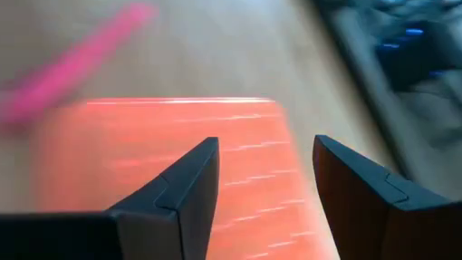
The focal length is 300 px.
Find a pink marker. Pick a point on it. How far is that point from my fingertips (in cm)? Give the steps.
Where the fingertips would meet: pixel (263, 147), depth ≈ 10.9 cm
Pink marker: pixel (49, 84), depth ≈ 16.8 cm
Ahead = object depth - fingertip depth = 16.8 - 10.9 = 5.9 cm
Right of the fingertips ≈ -11.8 cm
Down from the fingertips ≈ -2.6 cm
Straight-line distance = √(ahead² + right² + down²) = √(5.9² + (-11.8)² + (-2.6)²) = 13.4 cm
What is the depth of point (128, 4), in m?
0.227
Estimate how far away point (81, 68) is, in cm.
18.4
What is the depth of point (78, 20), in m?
0.197
